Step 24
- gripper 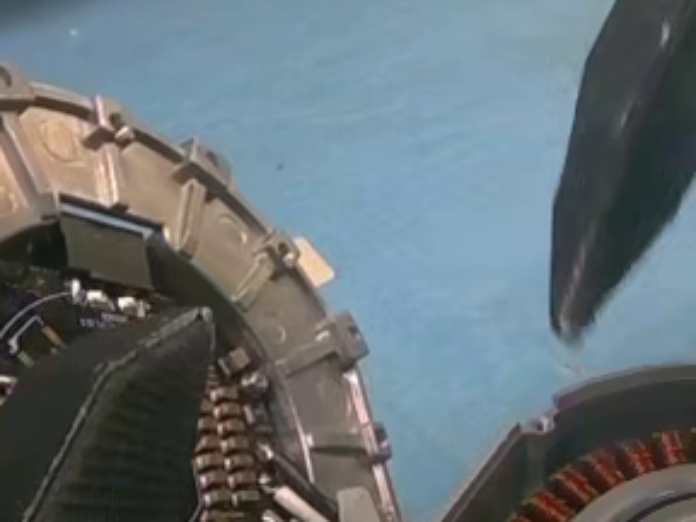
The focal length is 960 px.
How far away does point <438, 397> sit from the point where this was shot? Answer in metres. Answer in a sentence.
The depth is 0.223 m.
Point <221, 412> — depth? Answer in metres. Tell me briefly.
0.126 m, roughly.
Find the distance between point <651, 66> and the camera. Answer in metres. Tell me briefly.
Estimated at 0.127 m.
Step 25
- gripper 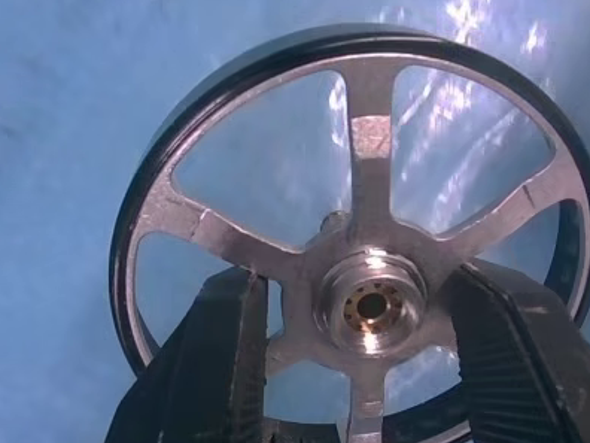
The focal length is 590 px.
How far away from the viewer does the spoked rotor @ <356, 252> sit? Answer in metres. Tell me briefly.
Approximately 0.097 m.
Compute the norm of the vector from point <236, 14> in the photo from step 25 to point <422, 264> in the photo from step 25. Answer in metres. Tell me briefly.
roughly 0.149 m
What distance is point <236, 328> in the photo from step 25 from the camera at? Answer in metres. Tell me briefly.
Roughly 0.077 m from the viewpoint.
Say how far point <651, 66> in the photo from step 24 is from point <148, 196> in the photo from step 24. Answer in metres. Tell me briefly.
Around 0.071 m, point to point.
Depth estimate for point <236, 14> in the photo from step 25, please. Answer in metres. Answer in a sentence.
Point <236, 14> in the photo from step 25 sits about 0.214 m away.
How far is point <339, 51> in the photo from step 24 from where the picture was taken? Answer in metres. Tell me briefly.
About 0.418 m.
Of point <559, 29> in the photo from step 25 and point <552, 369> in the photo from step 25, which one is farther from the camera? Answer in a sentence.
My answer is point <559, 29> in the photo from step 25.
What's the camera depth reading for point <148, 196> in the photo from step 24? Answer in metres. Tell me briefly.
Maybe 0.132 m.
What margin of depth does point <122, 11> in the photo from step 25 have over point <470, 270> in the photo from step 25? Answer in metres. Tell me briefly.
Roughly 0.116 m farther from the camera.
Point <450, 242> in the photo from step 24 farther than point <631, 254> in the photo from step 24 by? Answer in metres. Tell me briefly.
0.146 m, approximately.
